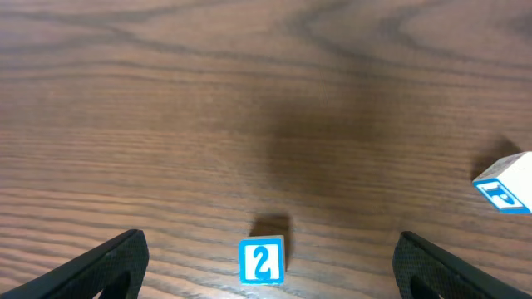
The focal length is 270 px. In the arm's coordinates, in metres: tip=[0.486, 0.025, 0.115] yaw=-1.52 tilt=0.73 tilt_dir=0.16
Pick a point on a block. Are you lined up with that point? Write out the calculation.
Block: pixel (261, 249)
Where the gripper would land if it went straight down: (281, 234)
Gap right in the picture ≈ -0.013 m
Gap up in the picture ≈ -0.009 m
Picture right, in the arm's axes = (cos(yaw), sin(yaw)) = (cos(-1.52), sin(-1.52)) = (0.051, -0.999)
Picture up, in the arm's axes = (-sin(yaw), cos(yaw)) = (0.999, 0.051)
Move = gap right · picture right + gap up · picture up = -0.013 · (0.051, -0.999) + (-0.009) · (0.999, 0.051) = (-0.010, 0.013) m
Target = tip + move = (0.486, 0.025) + (-0.010, 0.013) = (0.476, 0.038) m
Distance to move = √((-0.010)² + 0.013²) = 0.016 m
Lined up (within 0.02 m)? 0.016 < 0.02, so yes
